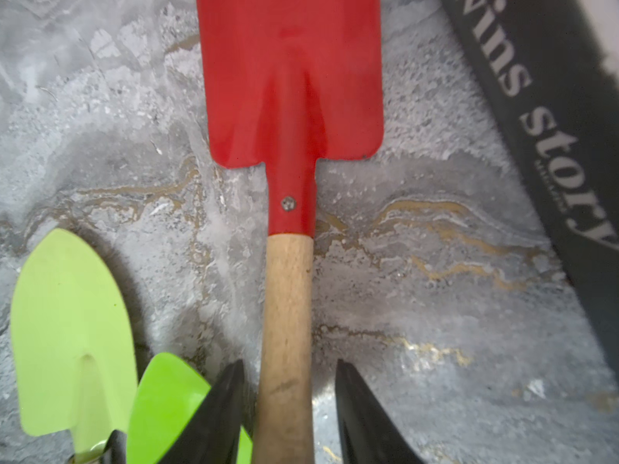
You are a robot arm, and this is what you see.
Operator: For alignment with the bright green shovel @ x=70, y=331, is a left correction of the hand required? True or false?
Robot: True.
Operator: how far to the red shovel @ x=292, y=55 from the fingertips
In meters, please.
Robot: 0.114
Operator: Along the line the hand is pointing, how far ahead of the fingertips does the bright green shovel @ x=70, y=331 lie in meters?
Robot: 0.033
